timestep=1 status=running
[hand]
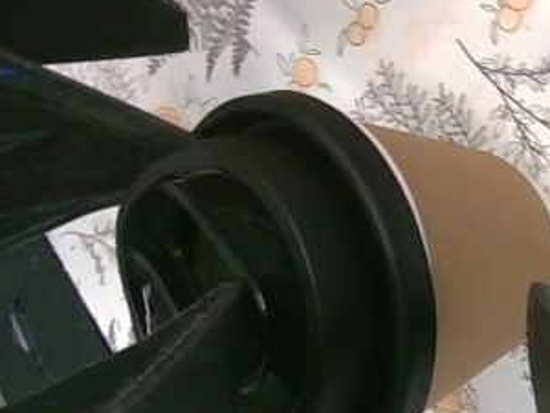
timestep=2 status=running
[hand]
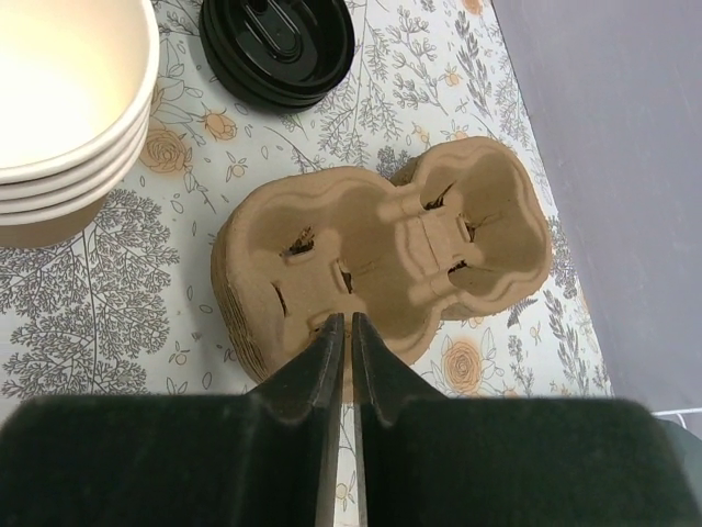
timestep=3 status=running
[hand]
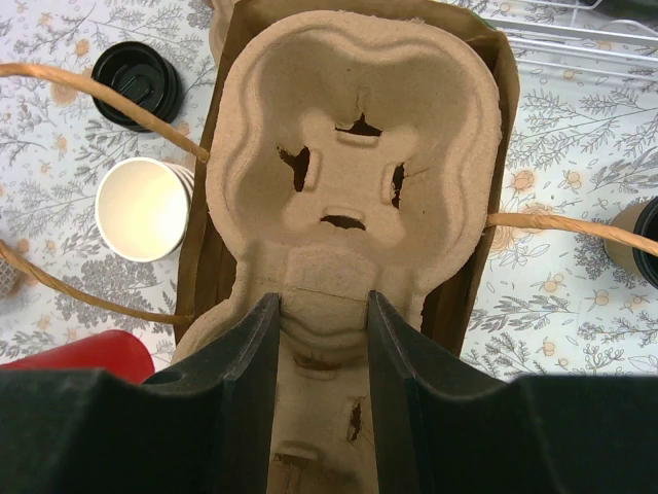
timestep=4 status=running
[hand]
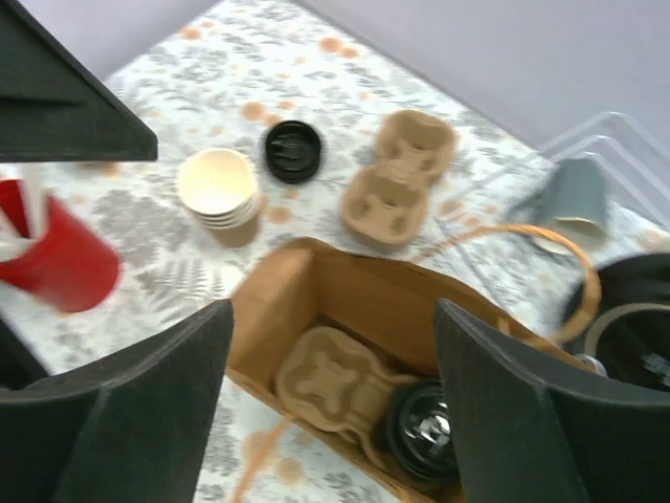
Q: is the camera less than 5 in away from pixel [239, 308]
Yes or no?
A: no
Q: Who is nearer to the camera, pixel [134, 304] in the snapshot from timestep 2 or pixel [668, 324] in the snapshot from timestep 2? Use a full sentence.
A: Measured from the camera, the closer of pixel [134, 304] in the snapshot from timestep 2 and pixel [668, 324] in the snapshot from timestep 2 is pixel [134, 304] in the snapshot from timestep 2.
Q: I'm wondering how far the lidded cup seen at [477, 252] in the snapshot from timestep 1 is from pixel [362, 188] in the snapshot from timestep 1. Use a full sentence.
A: The 3D distance between pixel [362, 188] in the snapshot from timestep 1 and the lidded cup seen at [477, 252] in the snapshot from timestep 1 comes to 1.4 in.
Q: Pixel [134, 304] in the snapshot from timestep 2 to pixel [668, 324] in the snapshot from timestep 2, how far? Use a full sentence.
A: In the real scene, pixel [134, 304] in the snapshot from timestep 2 and pixel [668, 324] in the snapshot from timestep 2 are separated by 17.1 in, point to point.
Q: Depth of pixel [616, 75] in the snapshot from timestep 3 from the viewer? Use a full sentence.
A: In camera coordinates, pixel [616, 75] in the snapshot from timestep 3 has a depth of 14.6 in.
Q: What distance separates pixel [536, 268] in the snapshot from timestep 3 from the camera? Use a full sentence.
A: The camera is separated from pixel [536, 268] in the snapshot from timestep 3 by 15.5 in.
